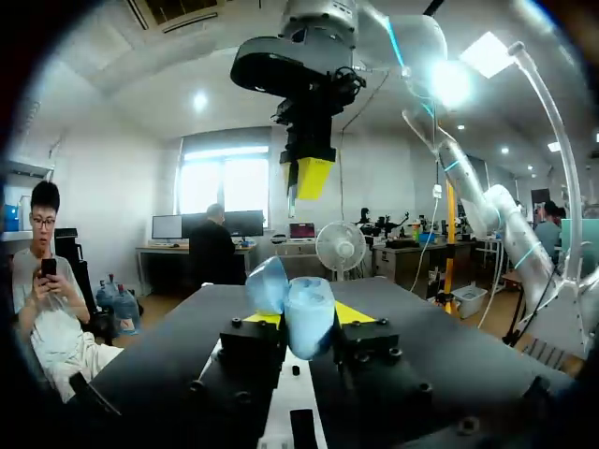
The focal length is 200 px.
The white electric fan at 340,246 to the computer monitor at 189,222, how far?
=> 217.3 cm
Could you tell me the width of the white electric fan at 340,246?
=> 31.6 cm
